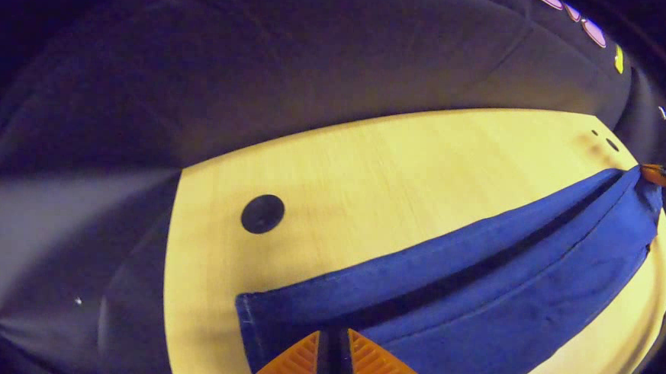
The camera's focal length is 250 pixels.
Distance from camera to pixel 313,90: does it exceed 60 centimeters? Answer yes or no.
No
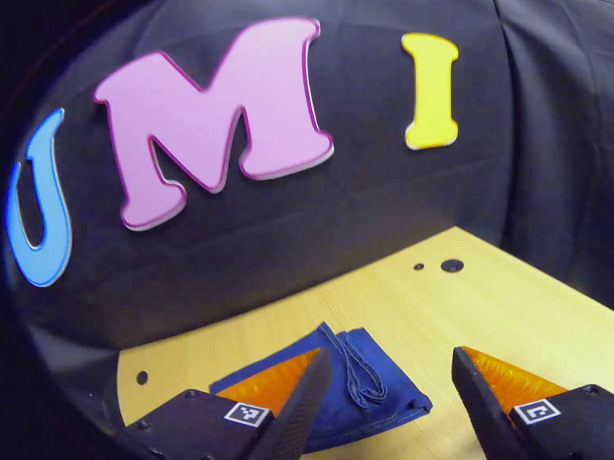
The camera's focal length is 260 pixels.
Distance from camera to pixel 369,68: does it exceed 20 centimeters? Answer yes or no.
Yes
